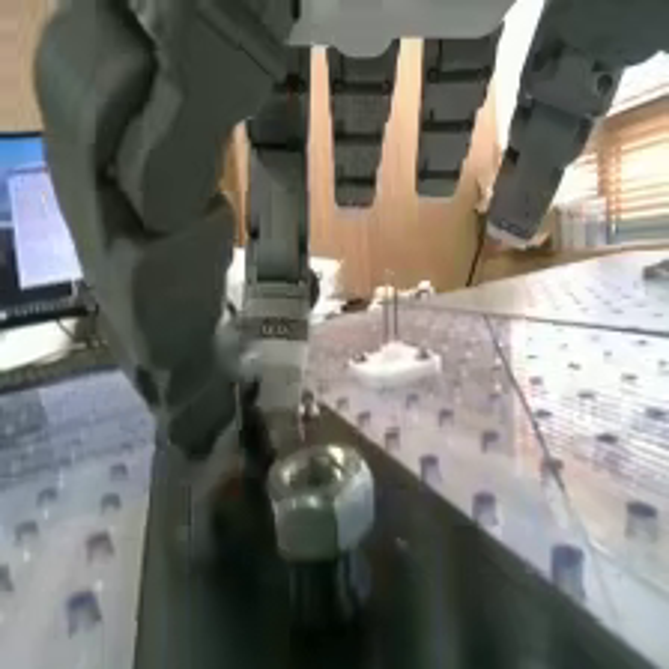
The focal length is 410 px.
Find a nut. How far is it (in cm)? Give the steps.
Location: (321, 497)
Endpoints: (273, 503), (371, 503)
Apparent span = 371 - 273 = 98 px
Actual span ≈ 1.8 cm
Depth = focal length × actual span / apparent span = 410 × 1.8 / 98 = 7.5 cm
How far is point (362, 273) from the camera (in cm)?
281.6
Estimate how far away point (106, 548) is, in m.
0.116
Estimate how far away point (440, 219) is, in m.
3.121
